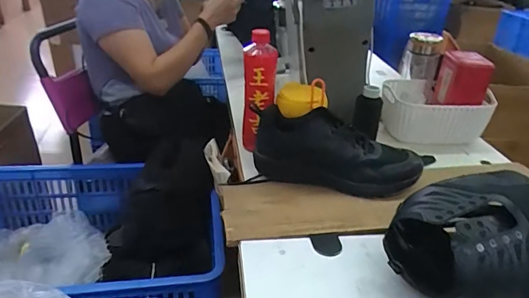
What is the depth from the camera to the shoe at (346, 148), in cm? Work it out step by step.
Edge pixels: (256, 136), (423, 167)
Actual size parallel to the image plane ~ 28.7 cm
Size in the image = sqrt((423 - 256)**2 + (167 - 136)**2) = 170 px
Focal length ~ 420 px
Distance from the camera = focal length * actual size / size in the image = 420 * 28.7 / 170 = 70.9 cm
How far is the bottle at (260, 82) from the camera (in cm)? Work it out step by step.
Edge pixels: (254, 29), (253, 151)
Actual size parallel to the image plane ~ 22.6 cm
Size in the image = sqrt((254 - 253)**2 + (151 - 29)**2) = 122 px
Distance from the camera = focal length * actual size / size in the image = 420 * 22.6 / 122 = 77.8 cm
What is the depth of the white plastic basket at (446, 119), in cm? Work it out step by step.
Edge pixels: (381, 96), (497, 105)
Actual size parallel to the image plane ~ 25.1 cm
Size in the image = sqrt((497 - 381)**2 + (105 - 96)**2) = 116 px
Distance from the camera = focal length * actual size / size in the image = 420 * 25.1 / 116 = 90.9 cm
